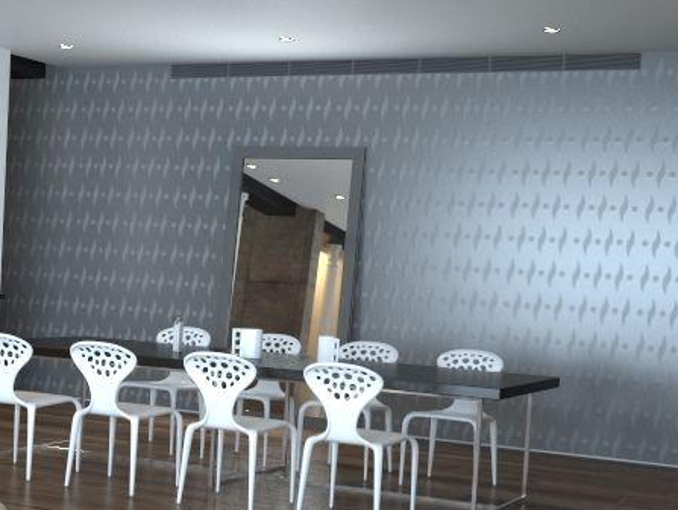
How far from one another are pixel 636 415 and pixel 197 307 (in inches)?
149

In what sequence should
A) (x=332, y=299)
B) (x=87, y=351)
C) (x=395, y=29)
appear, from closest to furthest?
(x=87, y=351), (x=395, y=29), (x=332, y=299)

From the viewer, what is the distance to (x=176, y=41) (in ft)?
34.5

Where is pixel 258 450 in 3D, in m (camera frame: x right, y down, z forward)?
(-0.57, 1.37, 9.40)

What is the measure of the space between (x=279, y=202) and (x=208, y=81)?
1279 mm

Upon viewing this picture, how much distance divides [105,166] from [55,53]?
1110 millimetres

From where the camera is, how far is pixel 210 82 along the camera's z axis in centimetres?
1154

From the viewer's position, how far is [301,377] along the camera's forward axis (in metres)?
7.39

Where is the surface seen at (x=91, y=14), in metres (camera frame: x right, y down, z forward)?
(-1.74, -1.69, 9.50)

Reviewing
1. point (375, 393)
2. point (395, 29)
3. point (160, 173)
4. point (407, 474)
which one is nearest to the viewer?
point (375, 393)

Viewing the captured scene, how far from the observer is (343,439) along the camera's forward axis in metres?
6.77

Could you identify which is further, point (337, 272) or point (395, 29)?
point (337, 272)

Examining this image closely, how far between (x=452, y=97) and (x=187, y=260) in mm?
2685

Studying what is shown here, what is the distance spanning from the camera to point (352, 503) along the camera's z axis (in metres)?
7.47

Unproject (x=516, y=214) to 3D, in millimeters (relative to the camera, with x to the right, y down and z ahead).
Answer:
(1346, -300, 10425)

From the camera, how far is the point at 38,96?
12.3m

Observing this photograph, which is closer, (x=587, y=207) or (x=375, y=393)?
(x=375, y=393)

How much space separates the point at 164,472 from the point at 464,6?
11.4 feet

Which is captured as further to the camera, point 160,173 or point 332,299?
point 160,173

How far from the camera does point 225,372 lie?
23.0ft

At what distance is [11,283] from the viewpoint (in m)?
12.3

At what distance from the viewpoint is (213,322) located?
11451mm

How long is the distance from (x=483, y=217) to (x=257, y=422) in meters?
3.83
